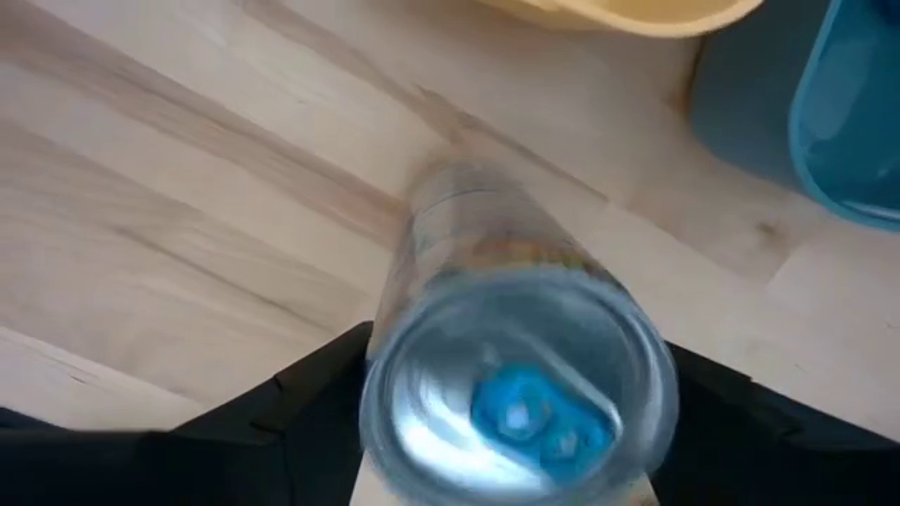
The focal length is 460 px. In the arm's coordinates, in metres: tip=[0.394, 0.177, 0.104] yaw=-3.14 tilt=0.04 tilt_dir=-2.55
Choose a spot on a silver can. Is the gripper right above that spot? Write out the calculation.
Silver can: at (521, 412)
Going straight down, the gripper lands at: (495, 334)
Offset right in the picture ~ -0.001 m
Offset up in the picture ~ 0.006 m, after correcting for the viewing angle (in raw pixels, the point is below the landing spot)
Picture right, in the arm's axes = (cos(yaw), sin(yaw)) = (cos(-3.14), sin(-3.14)) = (-1.000, -0.002)
Picture up, in the arm's axes = (-sin(yaw), cos(yaw)) = (0.002, -1.000)
Move = offset right * picture right + offset up * picture up = -0.001 * (-1.000, -0.002) + 0.006 * (0.002, -1.000) = (0.001, -0.006) m
Goal = tip + move = (0.394, 0.177) + (0.001, -0.006) = (0.395, 0.171) m
Length of the move = sqrt(0.001**2 + (-0.006)**2) = 0.006 m
Lined up (within 0.02 m)? 0.006 < 0.02, so yes
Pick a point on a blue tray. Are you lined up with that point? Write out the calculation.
Blue tray: at (795, 93)
Going straight down, the gripper lands at: (495, 334)
Offset right in the picture ~ 0.084 m
Offset up in the picture ~ 0.055 m
Picture right, in the arm's axes = (cos(yaw), sin(yaw)) = (cos(-3.14), sin(-3.14)) = (-1.000, -0.002)
Picture up, in the arm's axes = (-sin(yaw), cos(yaw)) = (0.002, -1.000)
Move = offset right * picture right + offset up * picture up = 0.084 * (-1.000, -0.002) + 0.055 * (0.002, -1.000) = (-0.084, -0.055) m
Goal = tip + move = (0.394, 0.177) + (-0.084, -0.055) = (0.310, 0.122) m
Length of the move = sqrt((-0.084)**2 + (-0.055)**2) = 0.100 m
Lined up (within 0.02 m)? 0.100 >= 0.02, so no
